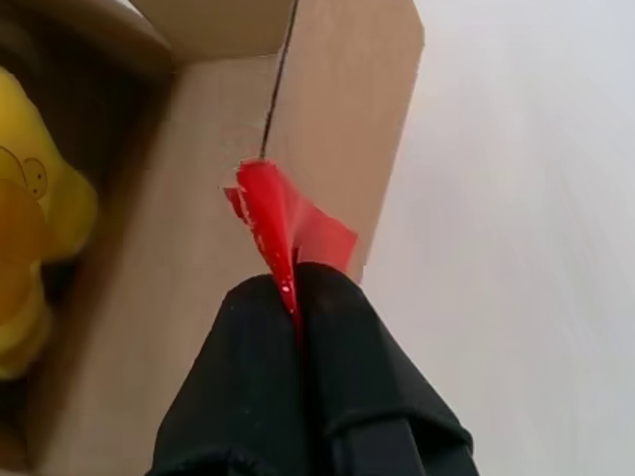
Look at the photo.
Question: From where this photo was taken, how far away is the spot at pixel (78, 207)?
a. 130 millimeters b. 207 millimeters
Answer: b.

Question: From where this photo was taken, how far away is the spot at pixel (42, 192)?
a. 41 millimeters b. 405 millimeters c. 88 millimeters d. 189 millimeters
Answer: d.

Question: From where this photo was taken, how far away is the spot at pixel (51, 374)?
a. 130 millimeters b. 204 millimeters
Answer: b.

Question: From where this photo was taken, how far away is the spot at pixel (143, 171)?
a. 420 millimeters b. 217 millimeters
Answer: b.

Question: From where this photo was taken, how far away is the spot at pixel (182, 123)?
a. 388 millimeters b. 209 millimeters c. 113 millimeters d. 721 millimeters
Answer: b.

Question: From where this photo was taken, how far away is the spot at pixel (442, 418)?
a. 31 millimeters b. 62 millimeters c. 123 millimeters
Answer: b.

